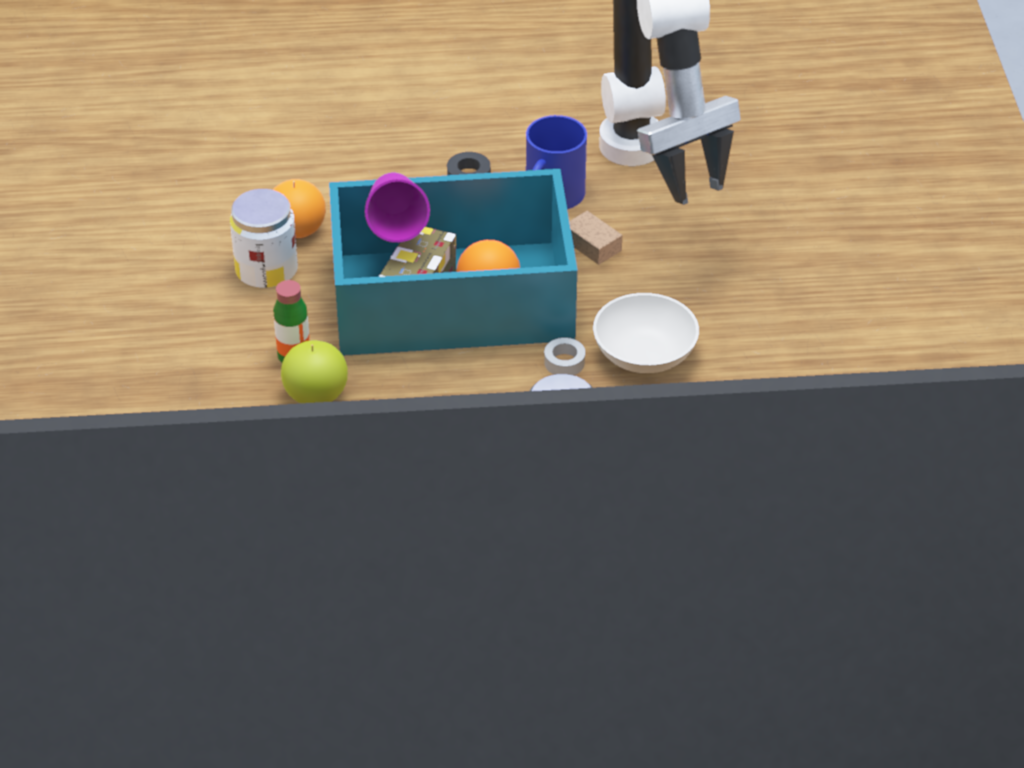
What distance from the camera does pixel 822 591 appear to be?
268.8 cm

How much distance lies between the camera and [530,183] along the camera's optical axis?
3.059m

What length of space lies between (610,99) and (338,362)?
1.938ft

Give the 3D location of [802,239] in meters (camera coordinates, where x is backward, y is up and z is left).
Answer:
(-3.144, 0.193, -0.388)

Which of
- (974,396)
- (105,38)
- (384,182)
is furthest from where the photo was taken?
(105,38)

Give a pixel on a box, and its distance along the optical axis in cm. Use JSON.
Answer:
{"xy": [595, 238], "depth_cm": 310.1}

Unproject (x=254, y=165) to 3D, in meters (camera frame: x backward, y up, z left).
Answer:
(-3.255, 0.302, 0.356)

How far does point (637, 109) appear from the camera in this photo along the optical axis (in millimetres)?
3195

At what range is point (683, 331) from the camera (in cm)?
298.6

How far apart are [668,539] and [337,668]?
0.420 metres

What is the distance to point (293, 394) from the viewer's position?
9.459 feet

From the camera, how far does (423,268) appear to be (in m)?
2.991

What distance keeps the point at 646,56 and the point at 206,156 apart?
626mm

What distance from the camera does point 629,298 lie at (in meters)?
3.000

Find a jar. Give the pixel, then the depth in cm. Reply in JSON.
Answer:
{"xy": [263, 238], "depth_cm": 300.8}

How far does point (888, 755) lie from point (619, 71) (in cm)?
97.4

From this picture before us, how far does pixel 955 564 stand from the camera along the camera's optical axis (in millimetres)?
2674

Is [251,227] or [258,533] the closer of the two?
[258,533]

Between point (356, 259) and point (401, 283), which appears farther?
point (356, 259)
